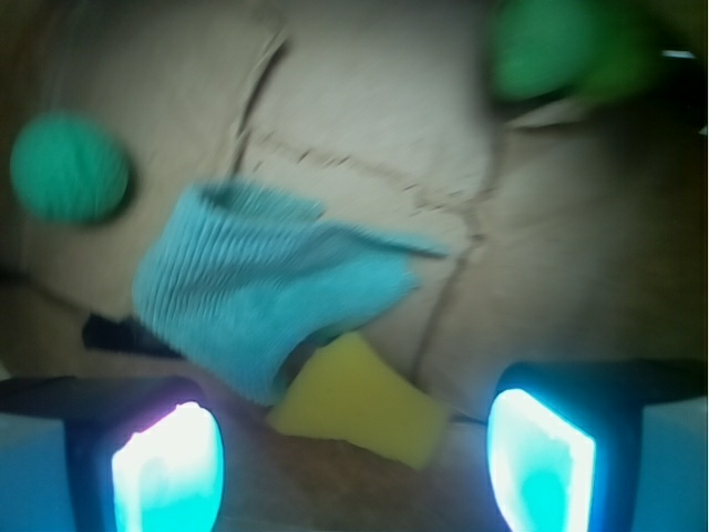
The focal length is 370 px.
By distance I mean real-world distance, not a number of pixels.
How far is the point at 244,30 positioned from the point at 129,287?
0.416 ft

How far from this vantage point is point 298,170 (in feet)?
0.509

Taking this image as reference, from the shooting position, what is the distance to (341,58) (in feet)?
0.492

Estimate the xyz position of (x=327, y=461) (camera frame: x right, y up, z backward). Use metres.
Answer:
(-0.004, -0.089, -0.167)

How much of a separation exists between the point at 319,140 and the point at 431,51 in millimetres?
58

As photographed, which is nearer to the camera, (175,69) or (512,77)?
(512,77)

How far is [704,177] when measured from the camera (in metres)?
0.128

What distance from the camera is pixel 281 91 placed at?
0.154m

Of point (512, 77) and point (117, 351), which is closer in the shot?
point (512, 77)

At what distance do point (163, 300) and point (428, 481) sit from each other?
0.454 ft

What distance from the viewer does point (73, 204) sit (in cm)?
13.7

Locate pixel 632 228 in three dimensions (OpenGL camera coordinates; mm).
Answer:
(118, 17, -138)

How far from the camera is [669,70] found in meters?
0.107

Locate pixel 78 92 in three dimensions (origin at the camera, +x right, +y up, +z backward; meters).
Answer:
(-0.123, 0.085, -0.163)

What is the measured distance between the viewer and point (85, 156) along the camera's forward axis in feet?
0.437

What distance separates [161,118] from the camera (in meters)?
0.160

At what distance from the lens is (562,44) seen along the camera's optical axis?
0.352 ft

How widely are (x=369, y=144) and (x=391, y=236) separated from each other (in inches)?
1.66

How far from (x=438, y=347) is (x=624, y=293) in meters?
0.079

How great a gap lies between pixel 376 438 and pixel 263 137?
0.429ft

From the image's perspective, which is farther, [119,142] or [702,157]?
[119,142]
